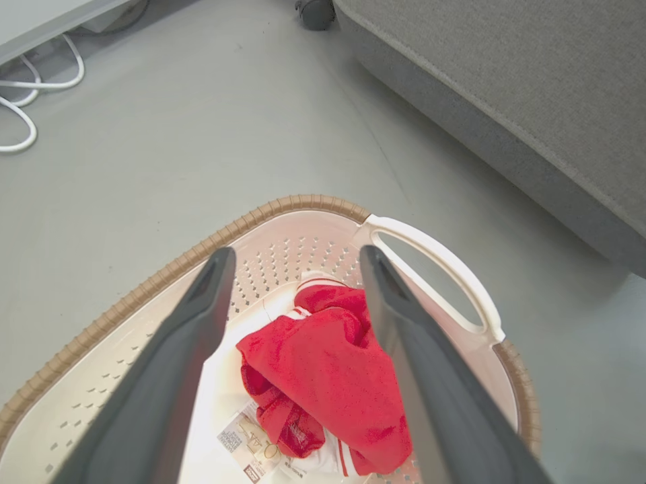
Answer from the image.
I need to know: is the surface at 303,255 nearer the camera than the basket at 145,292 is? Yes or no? no
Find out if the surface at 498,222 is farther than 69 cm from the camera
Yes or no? no
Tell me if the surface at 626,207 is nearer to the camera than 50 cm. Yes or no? yes
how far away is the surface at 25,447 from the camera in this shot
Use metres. 0.182 m
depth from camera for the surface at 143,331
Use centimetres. 23.1 cm
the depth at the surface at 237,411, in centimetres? 31.0 cm
